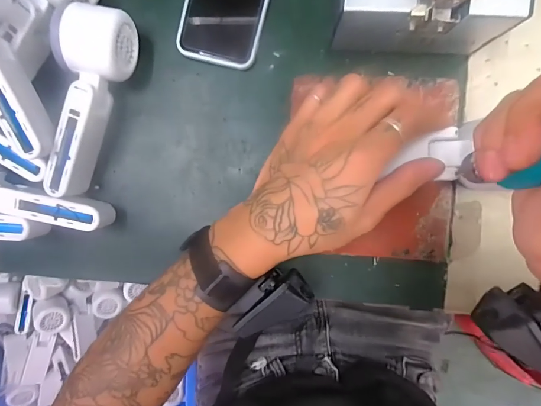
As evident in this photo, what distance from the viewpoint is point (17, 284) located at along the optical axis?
624 mm

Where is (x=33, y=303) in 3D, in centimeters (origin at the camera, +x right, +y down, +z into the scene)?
(-41.9, 17.8, 60.1)

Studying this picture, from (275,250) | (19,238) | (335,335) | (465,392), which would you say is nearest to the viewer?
(275,250)

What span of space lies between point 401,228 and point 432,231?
2.4 cm

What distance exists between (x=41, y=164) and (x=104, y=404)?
0.670 ft

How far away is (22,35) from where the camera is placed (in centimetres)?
29.0

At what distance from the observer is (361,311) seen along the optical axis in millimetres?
487

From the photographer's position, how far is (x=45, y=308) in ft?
1.958

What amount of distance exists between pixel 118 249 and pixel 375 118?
257 millimetres

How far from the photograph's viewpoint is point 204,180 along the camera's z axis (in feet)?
1.106

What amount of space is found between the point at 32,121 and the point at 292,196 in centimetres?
21.9

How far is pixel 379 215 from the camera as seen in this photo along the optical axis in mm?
253

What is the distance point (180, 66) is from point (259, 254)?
0.637 ft

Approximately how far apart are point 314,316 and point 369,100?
1.012 ft

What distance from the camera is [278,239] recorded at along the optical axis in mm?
247

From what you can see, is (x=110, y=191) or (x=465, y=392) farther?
(x=465, y=392)

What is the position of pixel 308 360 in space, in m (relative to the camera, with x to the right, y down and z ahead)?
(0.046, 0.194, 0.439)

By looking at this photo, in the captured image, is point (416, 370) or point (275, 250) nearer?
point (275, 250)

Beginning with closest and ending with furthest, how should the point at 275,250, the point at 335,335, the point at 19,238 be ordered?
1. the point at 275,250
2. the point at 19,238
3. the point at 335,335

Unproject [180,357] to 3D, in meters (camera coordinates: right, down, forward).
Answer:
(-0.072, 0.123, 0.277)

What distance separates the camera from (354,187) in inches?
9.11

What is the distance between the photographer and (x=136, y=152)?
13.23 inches

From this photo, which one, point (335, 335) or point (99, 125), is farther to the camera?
point (335, 335)
